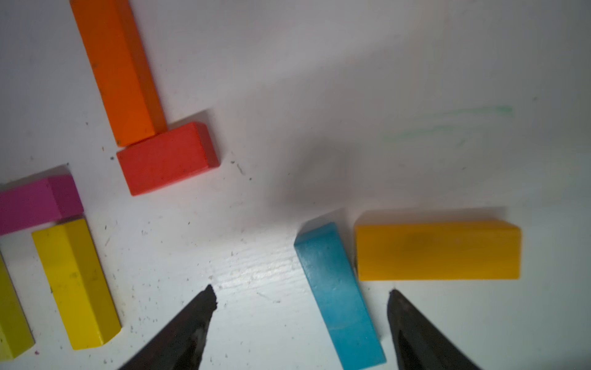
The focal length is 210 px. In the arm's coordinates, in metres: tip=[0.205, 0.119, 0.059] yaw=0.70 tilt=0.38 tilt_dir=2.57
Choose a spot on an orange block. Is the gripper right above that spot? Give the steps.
Orange block: pixel (105, 21)
Going straight down, the gripper lands at: (303, 261)
Gap right in the picture: about -0.126 m
Gap up in the picture: about 0.141 m
Picture right, in the arm's axes = (cos(yaw), sin(yaw)) = (cos(0.70), sin(0.70)) = (0.765, 0.644)
Picture up, in the arm's axes = (-sin(yaw), cos(yaw)) = (-0.644, 0.765)
Move = gap right * picture right + gap up * picture up = -0.126 * (0.765, 0.644) + 0.141 * (-0.644, 0.765) = (-0.187, 0.027) m
Target = tip + move = (0.205, 0.119) + (-0.187, 0.027) = (0.018, 0.146) m
Length of the move = sqrt((-0.187)^2 + 0.027^2) = 0.189 m
Lined up (within 0.02 m)? 0.189 >= 0.02, so no
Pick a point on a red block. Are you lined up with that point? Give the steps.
Red block: pixel (171, 157)
Going straight down, the gripper lands at: (303, 261)
Gap right in the picture: about -0.086 m
Gap up in the picture: about 0.062 m
Picture right, in the arm's axes = (cos(yaw), sin(yaw)) = (cos(0.70), sin(0.70)) = (0.765, 0.644)
Picture up, in the arm's axes = (-sin(yaw), cos(yaw)) = (-0.644, 0.765)
Move = gap right * picture right + gap up * picture up = -0.086 * (0.765, 0.644) + 0.062 * (-0.644, 0.765) = (-0.106, -0.008) m
Target = tip + move = (0.205, 0.119) + (-0.106, -0.008) = (0.099, 0.111) m
Length of the move = sqrt((-0.106)^2 + (-0.008)^2) = 0.106 m
Lined up (within 0.02 m)? 0.106 >= 0.02, so no
